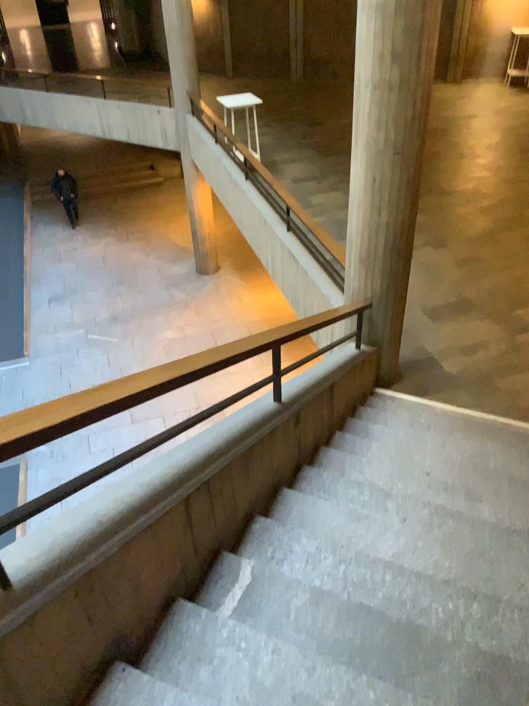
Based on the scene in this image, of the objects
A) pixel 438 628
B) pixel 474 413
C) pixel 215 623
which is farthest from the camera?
pixel 474 413

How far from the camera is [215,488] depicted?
233cm

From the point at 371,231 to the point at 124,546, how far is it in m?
3.43

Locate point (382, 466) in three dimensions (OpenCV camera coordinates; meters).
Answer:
(0.73, 0.73, 3.56)

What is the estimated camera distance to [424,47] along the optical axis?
12.4 ft

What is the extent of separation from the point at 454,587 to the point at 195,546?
1.10 metres

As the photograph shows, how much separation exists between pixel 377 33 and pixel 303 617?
3.44 metres

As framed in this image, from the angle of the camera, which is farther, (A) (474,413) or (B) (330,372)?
(A) (474,413)

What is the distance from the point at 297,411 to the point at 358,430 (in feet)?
3.62

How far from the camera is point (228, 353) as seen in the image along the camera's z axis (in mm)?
2373

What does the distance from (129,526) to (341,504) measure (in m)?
1.48

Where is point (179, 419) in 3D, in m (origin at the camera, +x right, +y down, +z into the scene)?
(-0.31, 0.27, 2.12)

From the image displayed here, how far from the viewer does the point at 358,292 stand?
4.76 metres

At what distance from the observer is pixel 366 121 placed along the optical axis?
13.4 ft

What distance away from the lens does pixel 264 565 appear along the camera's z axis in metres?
2.39

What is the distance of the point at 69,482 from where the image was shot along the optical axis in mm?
1644

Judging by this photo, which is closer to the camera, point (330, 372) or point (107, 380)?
point (107, 380)

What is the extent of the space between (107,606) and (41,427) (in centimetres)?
64

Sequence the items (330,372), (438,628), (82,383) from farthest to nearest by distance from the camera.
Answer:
(330,372)
(438,628)
(82,383)

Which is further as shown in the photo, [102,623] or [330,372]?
[330,372]

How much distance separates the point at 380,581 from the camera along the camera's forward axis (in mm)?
2395

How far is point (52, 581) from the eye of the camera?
4.76 ft

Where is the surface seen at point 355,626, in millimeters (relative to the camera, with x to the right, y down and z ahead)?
(331, 1009, 2104)
